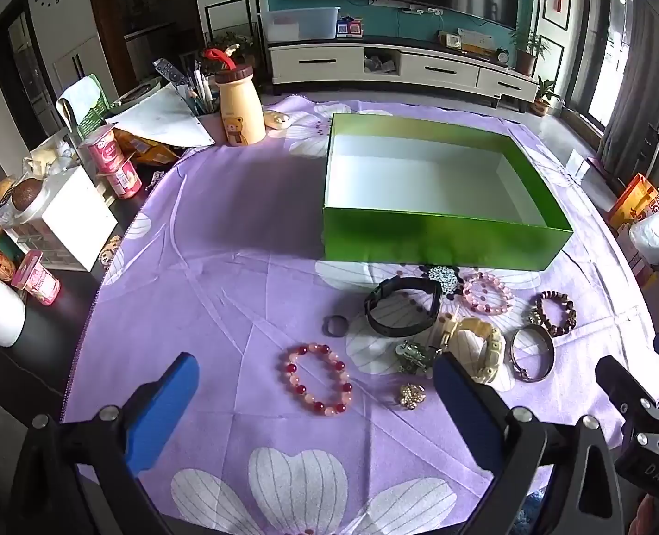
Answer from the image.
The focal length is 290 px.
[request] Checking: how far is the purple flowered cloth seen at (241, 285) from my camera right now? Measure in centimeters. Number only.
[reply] 28.2
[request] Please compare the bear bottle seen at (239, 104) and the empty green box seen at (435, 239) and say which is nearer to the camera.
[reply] empty green box
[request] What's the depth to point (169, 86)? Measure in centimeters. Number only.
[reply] 40.8
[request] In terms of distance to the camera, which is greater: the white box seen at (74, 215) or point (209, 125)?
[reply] point (209, 125)
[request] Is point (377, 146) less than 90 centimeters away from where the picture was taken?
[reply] yes
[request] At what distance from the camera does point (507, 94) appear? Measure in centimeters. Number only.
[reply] 159.8
